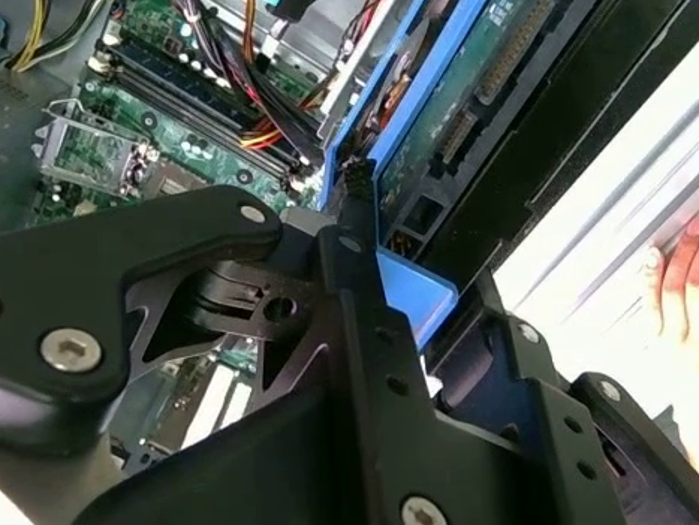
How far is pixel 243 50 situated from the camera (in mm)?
340

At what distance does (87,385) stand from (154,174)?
39.3 centimetres

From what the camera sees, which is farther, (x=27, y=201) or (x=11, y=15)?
(x=27, y=201)

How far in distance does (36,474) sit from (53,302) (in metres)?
0.020

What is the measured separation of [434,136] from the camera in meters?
0.130

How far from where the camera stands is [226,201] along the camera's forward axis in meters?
0.108

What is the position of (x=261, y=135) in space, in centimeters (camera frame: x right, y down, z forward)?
(-5.1, -7.3, 34.6)

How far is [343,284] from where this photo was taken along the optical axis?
100mm

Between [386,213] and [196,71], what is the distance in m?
0.290

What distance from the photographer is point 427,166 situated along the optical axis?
131 mm

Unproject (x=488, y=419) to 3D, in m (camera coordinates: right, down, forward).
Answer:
(0.025, 0.029, 0.107)

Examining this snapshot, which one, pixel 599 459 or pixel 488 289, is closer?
pixel 599 459

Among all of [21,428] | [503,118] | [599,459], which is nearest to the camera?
[21,428]

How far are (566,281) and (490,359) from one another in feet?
1.218

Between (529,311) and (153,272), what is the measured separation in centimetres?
43.2

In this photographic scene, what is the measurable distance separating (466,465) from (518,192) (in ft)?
0.219

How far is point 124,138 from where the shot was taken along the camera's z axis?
1.362 ft

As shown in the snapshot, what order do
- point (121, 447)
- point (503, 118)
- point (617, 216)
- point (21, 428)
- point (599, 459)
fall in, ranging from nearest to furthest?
point (21, 428) < point (599, 459) < point (503, 118) < point (121, 447) < point (617, 216)

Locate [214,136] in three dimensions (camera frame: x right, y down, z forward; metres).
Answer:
(-0.092, -0.086, 0.412)

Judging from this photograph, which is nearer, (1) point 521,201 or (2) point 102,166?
(1) point 521,201

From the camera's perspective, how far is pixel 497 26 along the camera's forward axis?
0.391ft

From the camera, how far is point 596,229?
439 millimetres

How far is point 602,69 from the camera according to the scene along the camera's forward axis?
11.6 cm
